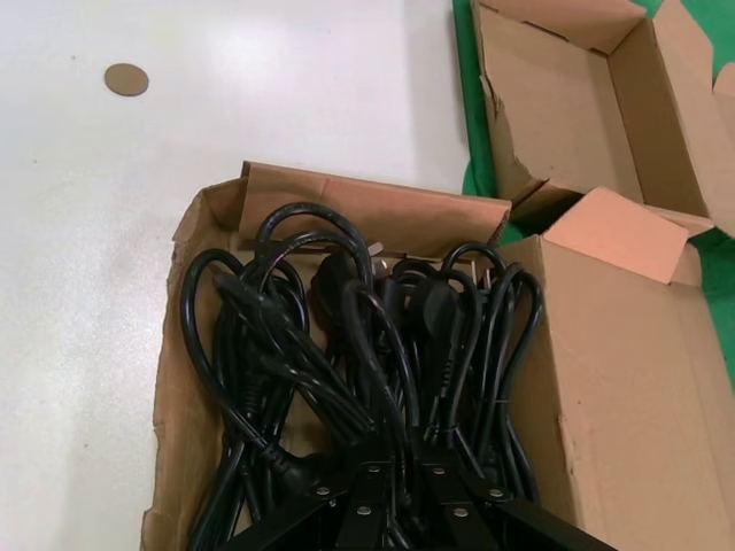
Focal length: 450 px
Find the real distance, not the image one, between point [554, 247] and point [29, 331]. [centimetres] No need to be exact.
32 centimetres.
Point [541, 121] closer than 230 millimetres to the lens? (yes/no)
No.
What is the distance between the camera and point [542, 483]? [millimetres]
269 millimetres.
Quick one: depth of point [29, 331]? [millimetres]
228 millimetres.
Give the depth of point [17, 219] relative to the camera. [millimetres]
244 millimetres.
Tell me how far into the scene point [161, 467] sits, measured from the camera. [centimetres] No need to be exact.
20 centimetres.
